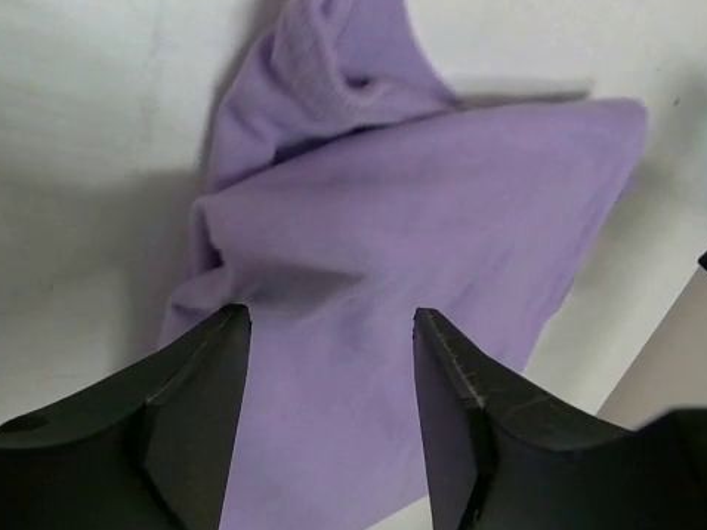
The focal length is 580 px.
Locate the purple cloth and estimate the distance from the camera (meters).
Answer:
[391, 234], 0.190 meters

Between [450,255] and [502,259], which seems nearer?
[450,255]

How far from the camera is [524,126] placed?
0.225 m

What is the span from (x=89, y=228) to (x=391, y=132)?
0.095 meters

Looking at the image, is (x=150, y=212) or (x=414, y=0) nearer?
(x=150, y=212)

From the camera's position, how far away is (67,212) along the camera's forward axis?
5.72 inches

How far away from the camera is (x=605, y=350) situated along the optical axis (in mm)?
607

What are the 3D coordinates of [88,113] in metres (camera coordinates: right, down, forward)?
(-0.063, -0.036, 0.135)

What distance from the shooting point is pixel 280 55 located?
15.2 centimetres

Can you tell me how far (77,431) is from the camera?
0.233 feet

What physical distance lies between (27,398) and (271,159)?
3.94 inches

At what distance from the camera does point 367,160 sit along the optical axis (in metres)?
0.181

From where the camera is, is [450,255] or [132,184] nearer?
[132,184]

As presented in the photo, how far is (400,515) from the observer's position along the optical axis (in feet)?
1.500

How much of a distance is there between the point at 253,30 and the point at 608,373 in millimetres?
643

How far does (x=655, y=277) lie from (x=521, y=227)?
0.398 meters

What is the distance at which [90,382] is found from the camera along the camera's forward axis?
0.593ft

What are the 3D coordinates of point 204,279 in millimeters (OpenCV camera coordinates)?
(-43, 4, 169)
